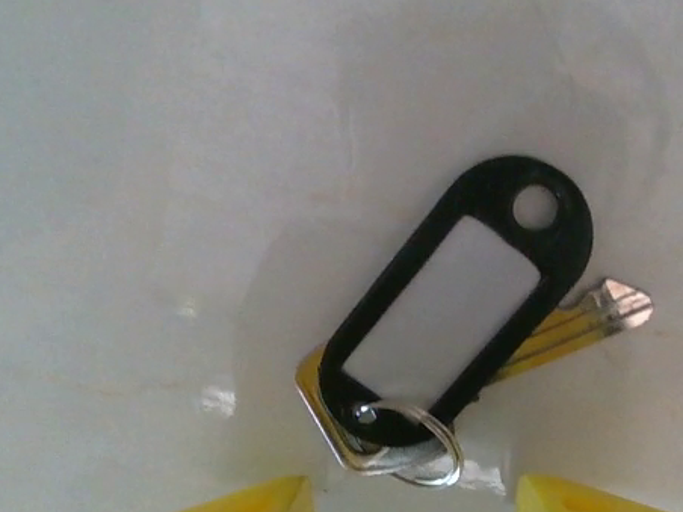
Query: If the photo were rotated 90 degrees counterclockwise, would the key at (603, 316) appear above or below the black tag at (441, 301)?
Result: Above.
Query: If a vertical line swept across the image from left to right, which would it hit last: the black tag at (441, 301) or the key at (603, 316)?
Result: The key.
